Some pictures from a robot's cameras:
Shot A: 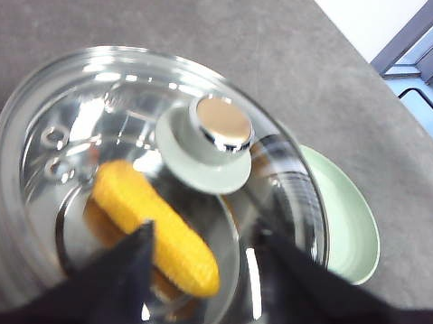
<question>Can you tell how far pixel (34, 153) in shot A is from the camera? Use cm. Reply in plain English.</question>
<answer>27.3 centimetres from the camera.</answer>
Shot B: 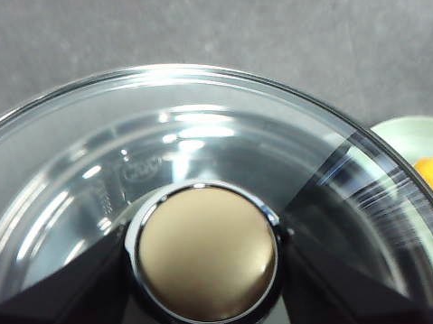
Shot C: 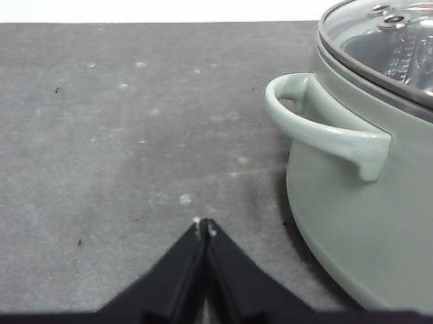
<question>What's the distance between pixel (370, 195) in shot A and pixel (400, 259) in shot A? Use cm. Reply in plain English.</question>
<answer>10.3 centimetres</answer>
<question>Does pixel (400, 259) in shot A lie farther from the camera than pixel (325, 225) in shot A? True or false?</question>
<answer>True</answer>
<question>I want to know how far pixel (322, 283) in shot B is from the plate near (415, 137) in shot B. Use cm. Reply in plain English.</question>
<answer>roughly 39.6 centimetres</answer>
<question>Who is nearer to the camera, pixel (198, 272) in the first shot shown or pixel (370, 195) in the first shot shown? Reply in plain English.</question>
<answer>Pretty sure it's pixel (198, 272) in the first shot shown.</answer>
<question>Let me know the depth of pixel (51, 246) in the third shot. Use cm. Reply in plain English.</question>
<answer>Depth: 28.3 centimetres.</answer>
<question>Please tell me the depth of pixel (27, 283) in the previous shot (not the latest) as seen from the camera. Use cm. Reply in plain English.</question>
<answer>Depth: 16.2 centimetres.</answer>
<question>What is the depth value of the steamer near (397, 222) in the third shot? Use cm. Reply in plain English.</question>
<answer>19.0 centimetres.</answer>
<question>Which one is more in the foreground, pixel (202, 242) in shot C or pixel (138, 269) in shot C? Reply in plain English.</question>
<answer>Pixel (202, 242) in shot C is in front.</answer>
